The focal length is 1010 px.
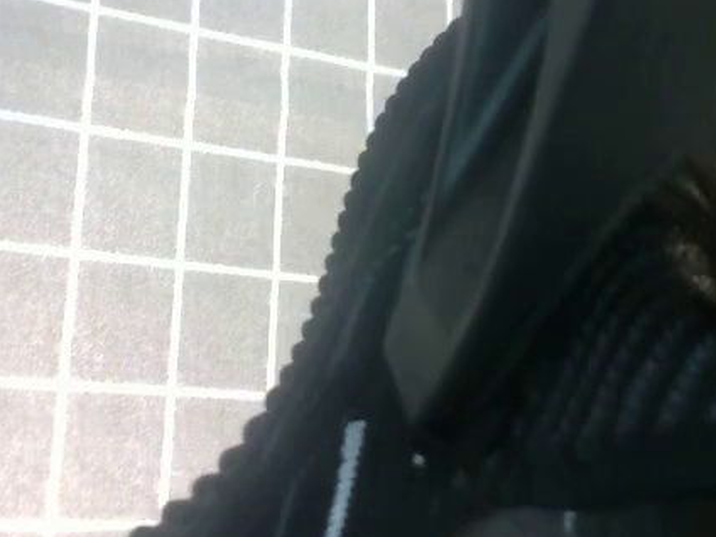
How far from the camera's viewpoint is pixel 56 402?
362 mm

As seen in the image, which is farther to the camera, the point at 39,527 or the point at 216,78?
the point at 216,78

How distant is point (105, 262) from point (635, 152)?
0.973ft

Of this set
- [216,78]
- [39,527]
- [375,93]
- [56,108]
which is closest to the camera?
[39,527]

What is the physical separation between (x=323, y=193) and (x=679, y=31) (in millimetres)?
324

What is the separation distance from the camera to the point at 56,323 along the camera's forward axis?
36.6 cm

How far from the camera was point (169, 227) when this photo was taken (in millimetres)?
390

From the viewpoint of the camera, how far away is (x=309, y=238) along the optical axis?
414mm

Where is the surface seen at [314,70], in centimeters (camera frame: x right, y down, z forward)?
(-1.8, -8.4, 42.8)

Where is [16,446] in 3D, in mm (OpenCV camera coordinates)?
(-118, 61, 354)

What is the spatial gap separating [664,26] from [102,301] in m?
0.303

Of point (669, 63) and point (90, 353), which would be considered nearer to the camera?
point (669, 63)

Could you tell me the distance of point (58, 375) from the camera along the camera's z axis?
364mm

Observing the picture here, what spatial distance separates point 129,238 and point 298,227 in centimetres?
6.9

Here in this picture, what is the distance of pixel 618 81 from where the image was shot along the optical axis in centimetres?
10.3

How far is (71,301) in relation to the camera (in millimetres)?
370

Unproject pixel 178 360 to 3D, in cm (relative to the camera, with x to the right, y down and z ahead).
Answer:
(-6.8, 3.5, 38.2)

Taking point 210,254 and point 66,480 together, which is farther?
point 210,254

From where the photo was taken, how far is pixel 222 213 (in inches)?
15.74

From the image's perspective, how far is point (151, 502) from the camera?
14.57 inches

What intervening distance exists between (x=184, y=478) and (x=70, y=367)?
5.9 cm

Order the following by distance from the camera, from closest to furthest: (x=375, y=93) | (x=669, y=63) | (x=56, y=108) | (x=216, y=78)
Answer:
(x=669, y=63) < (x=56, y=108) < (x=216, y=78) < (x=375, y=93)

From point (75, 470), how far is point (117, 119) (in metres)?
0.131
